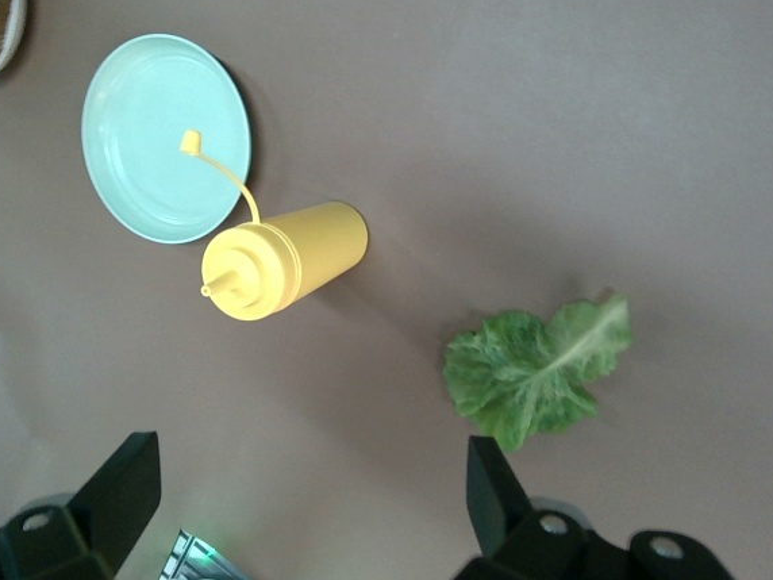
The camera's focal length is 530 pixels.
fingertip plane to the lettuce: 0.258 m
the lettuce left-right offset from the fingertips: right 0.162 m
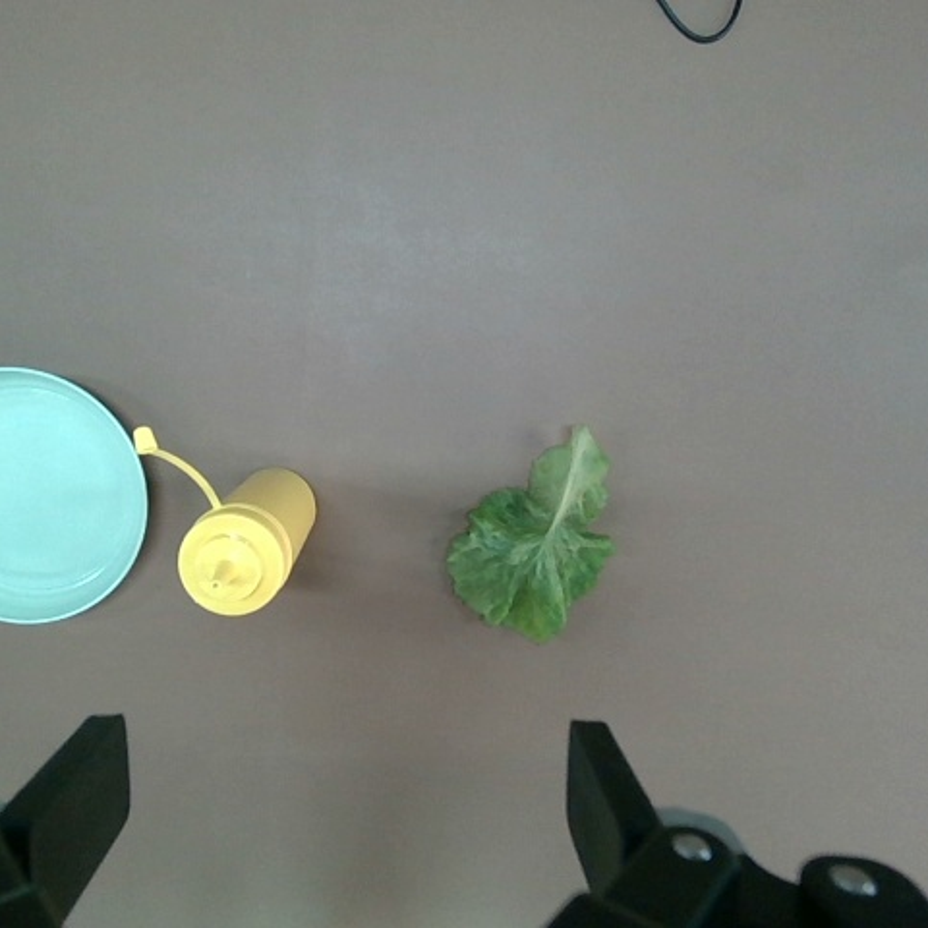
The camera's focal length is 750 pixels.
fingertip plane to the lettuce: 0.410 m
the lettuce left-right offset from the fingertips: right 0.116 m
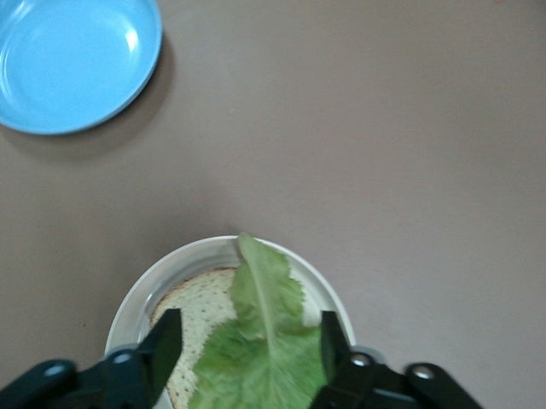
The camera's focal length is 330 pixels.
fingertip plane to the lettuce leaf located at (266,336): 0.086 m
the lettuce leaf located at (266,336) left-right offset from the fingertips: right 0.005 m
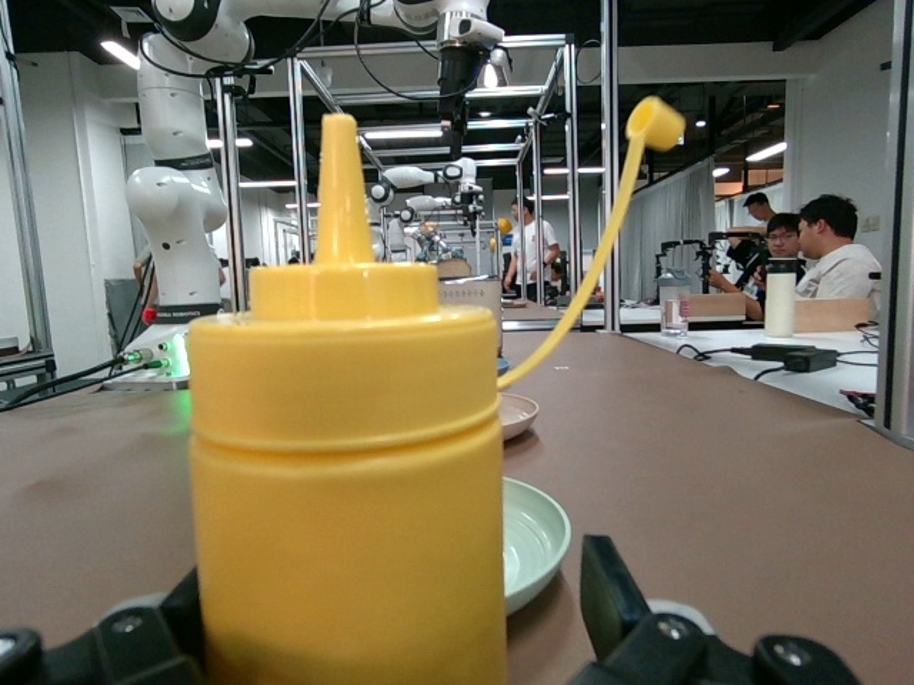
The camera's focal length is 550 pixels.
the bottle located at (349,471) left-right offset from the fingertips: left 0.008 m
